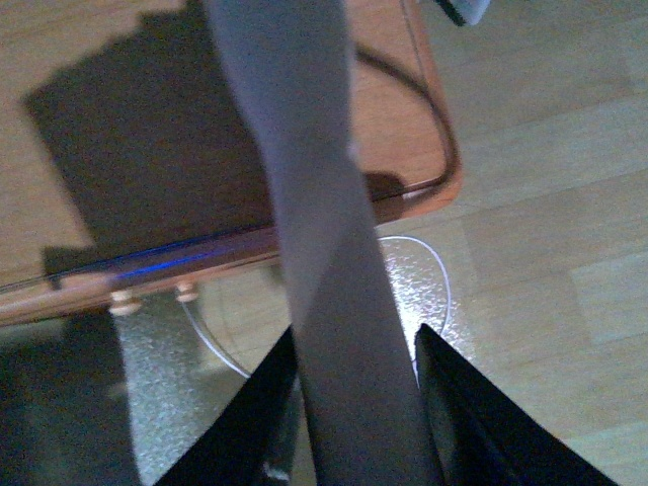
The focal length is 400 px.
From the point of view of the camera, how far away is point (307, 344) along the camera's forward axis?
8.6 cm

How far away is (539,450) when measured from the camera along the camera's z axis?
0.062m

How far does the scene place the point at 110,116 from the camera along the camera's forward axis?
17.9 centimetres

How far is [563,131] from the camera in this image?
26.72 inches

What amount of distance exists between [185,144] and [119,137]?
0.031 m

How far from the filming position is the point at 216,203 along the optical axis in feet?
0.552

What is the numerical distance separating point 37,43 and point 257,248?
0.146 m

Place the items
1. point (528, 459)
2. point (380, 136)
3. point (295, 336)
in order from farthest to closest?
point (380, 136)
point (295, 336)
point (528, 459)

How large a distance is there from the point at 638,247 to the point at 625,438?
306 millimetres

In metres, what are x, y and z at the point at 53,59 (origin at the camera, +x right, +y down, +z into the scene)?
(-0.126, -0.088, 0.186)

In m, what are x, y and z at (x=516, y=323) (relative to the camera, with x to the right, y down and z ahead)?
(0.316, 0.124, 0.657)

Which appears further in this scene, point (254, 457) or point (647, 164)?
point (647, 164)

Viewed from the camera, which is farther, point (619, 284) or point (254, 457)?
point (619, 284)

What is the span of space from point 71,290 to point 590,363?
73.4 centimetres

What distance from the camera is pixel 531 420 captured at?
0.222 ft

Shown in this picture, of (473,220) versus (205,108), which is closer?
(205,108)

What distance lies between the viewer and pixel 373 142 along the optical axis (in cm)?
16.4

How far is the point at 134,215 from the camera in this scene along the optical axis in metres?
0.172

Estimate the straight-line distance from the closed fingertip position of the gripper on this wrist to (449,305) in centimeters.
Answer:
60.7

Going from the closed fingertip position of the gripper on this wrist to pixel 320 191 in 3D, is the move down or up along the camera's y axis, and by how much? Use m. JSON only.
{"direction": "up", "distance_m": 0.037}

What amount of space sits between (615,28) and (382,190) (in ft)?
2.603

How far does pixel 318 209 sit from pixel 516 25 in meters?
0.789

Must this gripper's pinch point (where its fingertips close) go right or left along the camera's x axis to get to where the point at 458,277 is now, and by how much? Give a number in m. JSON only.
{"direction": "right", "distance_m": 0.216}

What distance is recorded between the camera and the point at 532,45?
69.6 cm

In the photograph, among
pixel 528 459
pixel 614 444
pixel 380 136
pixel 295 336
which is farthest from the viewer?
pixel 614 444

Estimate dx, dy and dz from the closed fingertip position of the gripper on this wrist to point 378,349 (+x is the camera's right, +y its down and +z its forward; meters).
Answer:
(0.003, -0.001, -0.016)

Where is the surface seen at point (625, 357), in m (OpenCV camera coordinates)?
(0.483, 0.176, 0.641)
